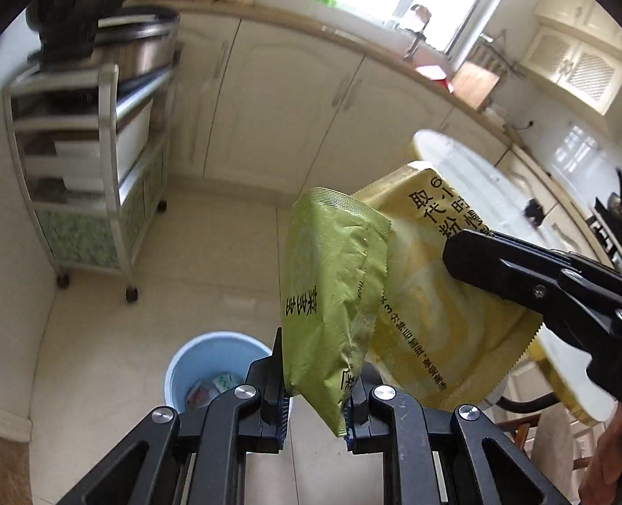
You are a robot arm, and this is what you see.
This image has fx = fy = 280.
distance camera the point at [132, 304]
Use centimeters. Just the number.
77.8
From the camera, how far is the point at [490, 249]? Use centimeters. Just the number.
11.3
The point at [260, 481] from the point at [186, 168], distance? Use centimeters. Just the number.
123.6
